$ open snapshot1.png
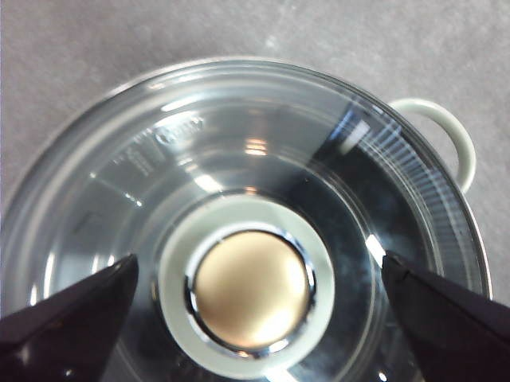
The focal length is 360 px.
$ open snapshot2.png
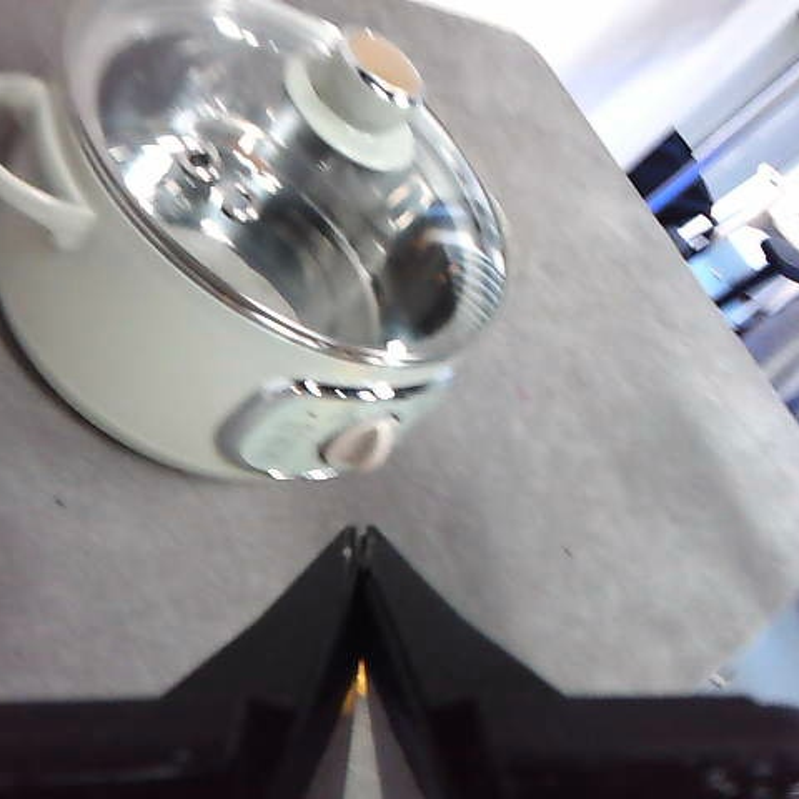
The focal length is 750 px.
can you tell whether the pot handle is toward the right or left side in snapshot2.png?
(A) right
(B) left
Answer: (B)
